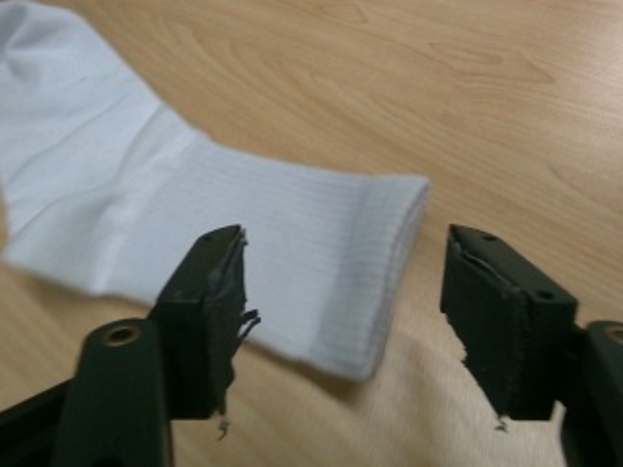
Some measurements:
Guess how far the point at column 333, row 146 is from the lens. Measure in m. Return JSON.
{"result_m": 0.187}
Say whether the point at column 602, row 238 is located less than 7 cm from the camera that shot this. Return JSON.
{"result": false}
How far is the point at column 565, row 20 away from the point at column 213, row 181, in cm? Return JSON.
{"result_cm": 19.3}
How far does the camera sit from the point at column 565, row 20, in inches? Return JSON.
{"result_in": 8.4}
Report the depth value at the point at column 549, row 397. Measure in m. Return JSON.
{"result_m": 0.074}
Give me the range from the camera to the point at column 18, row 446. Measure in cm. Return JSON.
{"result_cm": 6.1}
